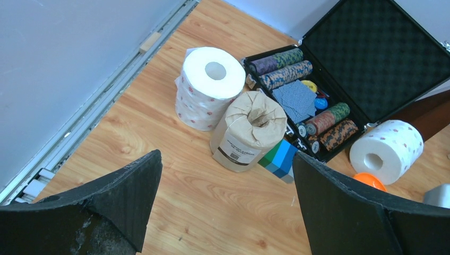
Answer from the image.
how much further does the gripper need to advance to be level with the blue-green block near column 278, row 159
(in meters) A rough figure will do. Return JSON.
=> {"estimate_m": 0.15}
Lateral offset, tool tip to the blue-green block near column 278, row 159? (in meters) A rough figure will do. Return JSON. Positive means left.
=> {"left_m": -0.10}
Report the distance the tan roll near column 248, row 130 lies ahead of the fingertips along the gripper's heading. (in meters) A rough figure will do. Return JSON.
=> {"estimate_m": 0.14}
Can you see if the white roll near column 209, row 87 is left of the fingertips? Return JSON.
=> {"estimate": true}
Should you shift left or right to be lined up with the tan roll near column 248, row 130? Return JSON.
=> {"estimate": "right"}
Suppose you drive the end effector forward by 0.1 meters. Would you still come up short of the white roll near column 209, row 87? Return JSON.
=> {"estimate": true}
